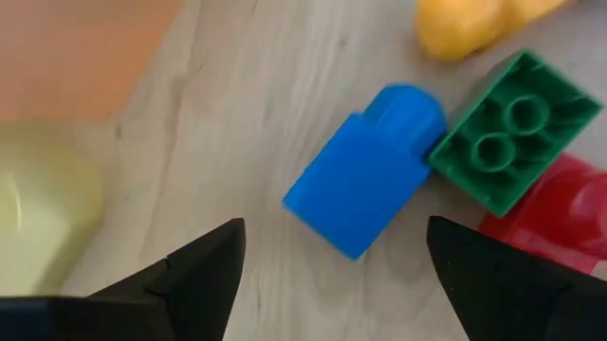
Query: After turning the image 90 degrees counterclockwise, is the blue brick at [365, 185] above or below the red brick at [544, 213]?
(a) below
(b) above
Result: a
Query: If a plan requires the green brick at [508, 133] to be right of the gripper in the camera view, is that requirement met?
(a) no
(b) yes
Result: b
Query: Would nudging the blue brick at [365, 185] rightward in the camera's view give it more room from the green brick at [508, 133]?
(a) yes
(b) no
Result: b
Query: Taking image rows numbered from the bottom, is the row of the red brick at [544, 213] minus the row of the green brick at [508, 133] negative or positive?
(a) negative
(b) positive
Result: a
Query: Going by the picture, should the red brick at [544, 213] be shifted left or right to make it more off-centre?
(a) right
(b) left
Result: a
